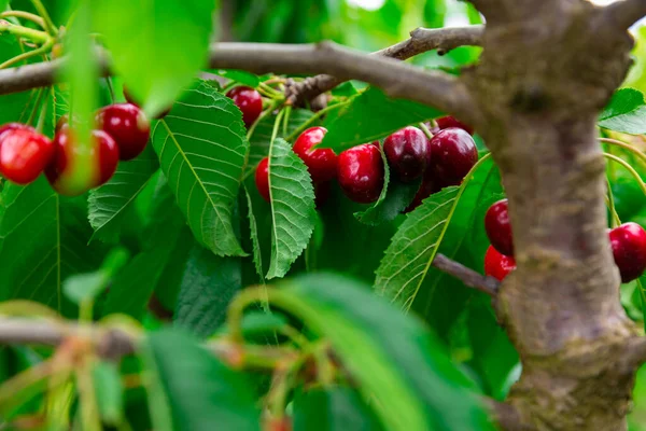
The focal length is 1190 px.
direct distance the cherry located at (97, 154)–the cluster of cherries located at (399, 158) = 11 cm
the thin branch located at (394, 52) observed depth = 43 cm
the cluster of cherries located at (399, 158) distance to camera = 42 cm
